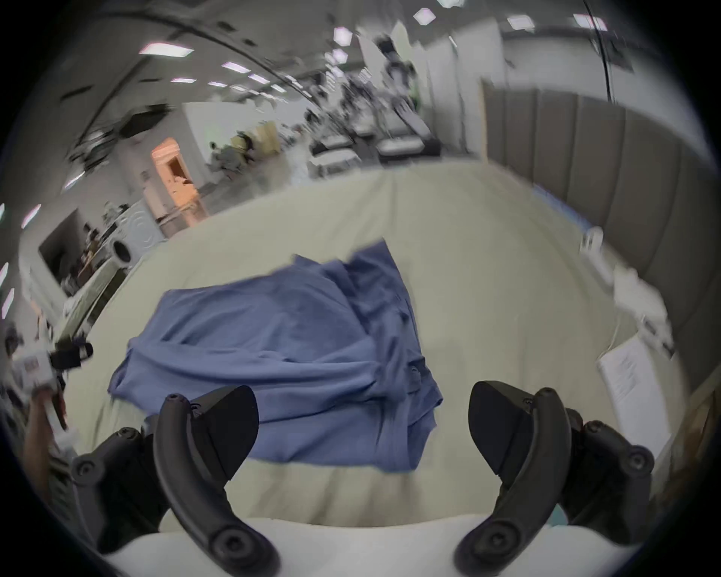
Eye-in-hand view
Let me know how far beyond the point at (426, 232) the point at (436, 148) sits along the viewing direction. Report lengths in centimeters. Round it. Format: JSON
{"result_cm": 146}

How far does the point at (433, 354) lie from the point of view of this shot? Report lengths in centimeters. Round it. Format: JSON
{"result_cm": 24}

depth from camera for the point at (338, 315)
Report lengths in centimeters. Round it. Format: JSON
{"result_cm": 29}

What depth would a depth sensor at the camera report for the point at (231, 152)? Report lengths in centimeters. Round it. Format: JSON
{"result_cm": 467}

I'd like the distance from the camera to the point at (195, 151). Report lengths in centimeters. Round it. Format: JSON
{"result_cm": 453}

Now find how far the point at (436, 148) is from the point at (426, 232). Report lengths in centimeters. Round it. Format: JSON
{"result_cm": 212}

